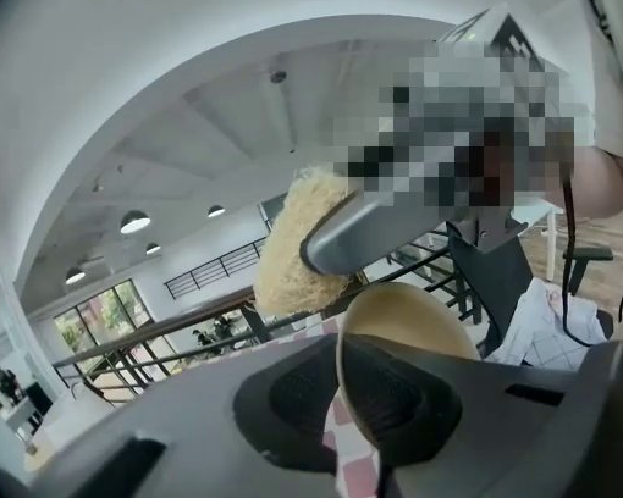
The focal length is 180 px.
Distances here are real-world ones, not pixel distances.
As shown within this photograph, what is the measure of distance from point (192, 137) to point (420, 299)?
466.1 cm

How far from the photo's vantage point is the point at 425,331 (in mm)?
122

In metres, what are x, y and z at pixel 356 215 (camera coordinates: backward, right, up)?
(-0.085, 0.021, 0.016)

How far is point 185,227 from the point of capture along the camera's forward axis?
6.051 meters

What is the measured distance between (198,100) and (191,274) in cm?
605.0

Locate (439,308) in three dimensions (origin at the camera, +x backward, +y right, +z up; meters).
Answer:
(-0.115, 0.094, -0.046)

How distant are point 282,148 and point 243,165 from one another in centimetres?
145.3

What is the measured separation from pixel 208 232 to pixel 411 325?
727.9 cm

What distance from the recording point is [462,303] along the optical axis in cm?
101.4

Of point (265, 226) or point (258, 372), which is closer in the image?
point (258, 372)

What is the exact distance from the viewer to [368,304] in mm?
114

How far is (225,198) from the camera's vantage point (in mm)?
6075

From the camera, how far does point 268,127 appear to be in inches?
164.22

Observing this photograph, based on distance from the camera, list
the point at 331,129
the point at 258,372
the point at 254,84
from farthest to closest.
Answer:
the point at 331,129
the point at 254,84
the point at 258,372

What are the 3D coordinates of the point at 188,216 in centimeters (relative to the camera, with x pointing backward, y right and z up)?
(-597.4, -434.1, 109.6)

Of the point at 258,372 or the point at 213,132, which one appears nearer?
the point at 258,372

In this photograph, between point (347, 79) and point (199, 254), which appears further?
point (199, 254)

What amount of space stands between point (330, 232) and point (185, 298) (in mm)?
8704

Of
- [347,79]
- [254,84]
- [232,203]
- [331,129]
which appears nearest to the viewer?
[254,84]

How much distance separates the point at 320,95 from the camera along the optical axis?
3.327 m

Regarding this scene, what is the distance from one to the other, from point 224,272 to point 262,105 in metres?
5.775

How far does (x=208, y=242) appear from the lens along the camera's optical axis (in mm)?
6408

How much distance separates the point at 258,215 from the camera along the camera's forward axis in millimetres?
6511
